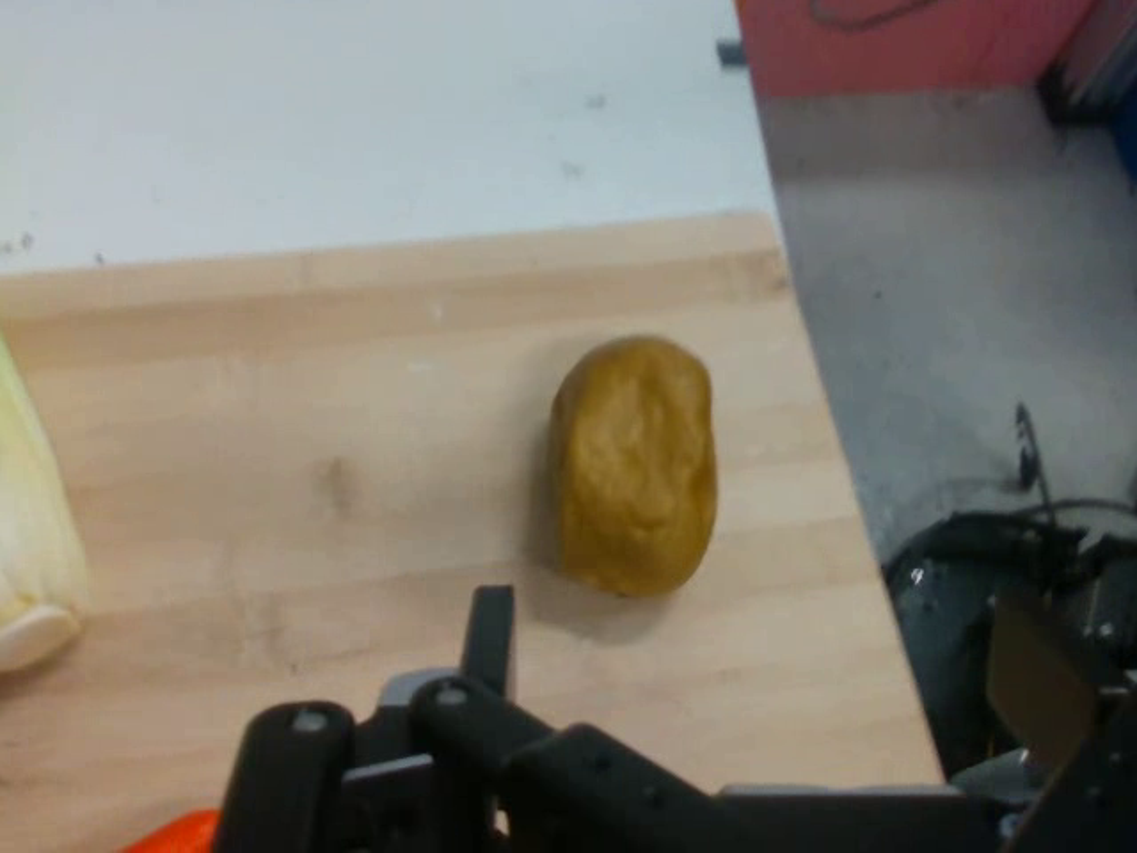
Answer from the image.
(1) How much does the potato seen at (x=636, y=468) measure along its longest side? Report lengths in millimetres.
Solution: Approx. 91 millimetres.
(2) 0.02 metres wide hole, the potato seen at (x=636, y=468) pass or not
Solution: No.
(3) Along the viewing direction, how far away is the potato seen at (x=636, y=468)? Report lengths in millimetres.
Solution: Approx. 352 millimetres.
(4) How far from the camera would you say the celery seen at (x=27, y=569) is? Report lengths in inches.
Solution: Approx. 12.8 inches.
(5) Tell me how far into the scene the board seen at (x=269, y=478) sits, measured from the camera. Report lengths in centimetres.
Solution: Approx. 38.6 centimetres.
